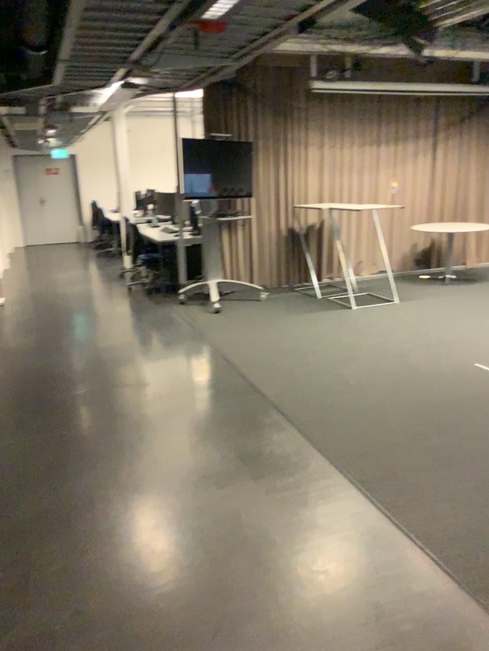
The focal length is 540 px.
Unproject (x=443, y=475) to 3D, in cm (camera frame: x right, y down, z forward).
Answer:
(101, 79, 271)

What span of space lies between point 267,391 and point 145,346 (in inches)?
59.0

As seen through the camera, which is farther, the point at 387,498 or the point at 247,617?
the point at 387,498

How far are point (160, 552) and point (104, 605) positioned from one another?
1.07ft

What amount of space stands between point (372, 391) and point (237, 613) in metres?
2.17

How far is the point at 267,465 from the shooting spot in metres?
2.89

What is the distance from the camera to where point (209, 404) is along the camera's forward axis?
369 cm

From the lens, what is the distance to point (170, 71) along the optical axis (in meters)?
3.19

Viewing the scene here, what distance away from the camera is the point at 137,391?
3914mm

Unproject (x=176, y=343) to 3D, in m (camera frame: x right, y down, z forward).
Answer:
(-0.62, 0.23, 4.95)

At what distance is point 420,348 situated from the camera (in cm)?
462

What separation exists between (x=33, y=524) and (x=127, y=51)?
2.28 metres

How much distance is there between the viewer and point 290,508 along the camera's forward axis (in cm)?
251

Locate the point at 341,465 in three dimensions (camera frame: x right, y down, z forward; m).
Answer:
(0.52, 0.78, 2.86)

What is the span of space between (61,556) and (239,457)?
1073mm

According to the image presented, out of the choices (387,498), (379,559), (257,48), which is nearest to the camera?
(379,559)

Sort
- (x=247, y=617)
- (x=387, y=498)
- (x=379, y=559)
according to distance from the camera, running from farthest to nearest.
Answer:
(x=387, y=498) > (x=379, y=559) > (x=247, y=617)

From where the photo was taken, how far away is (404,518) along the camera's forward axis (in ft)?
7.85

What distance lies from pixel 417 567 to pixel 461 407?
1.62m

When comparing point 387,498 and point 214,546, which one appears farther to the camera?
point 387,498

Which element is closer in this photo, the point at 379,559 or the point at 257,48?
the point at 379,559

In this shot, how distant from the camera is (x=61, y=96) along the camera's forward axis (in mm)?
3914

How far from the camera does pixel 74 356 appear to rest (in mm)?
4680
